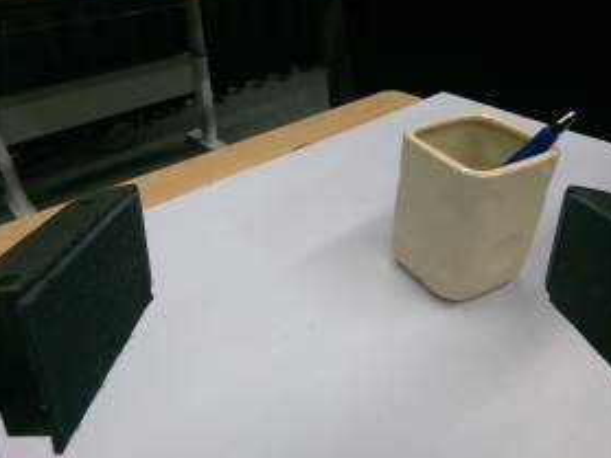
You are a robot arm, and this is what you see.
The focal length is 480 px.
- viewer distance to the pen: 30.6 centimetres
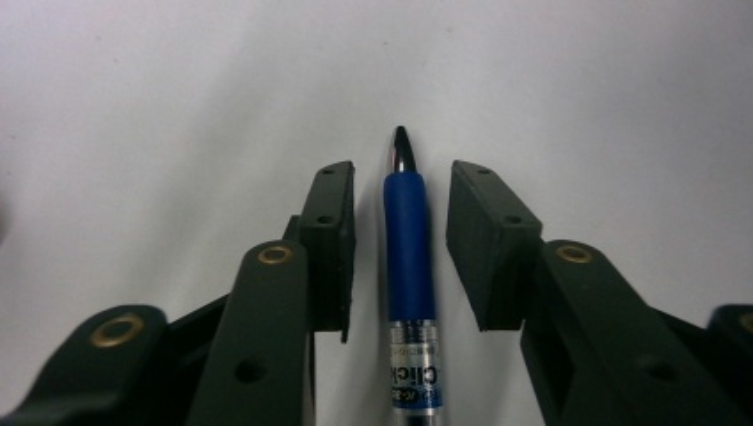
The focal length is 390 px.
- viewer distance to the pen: 8.9 centimetres
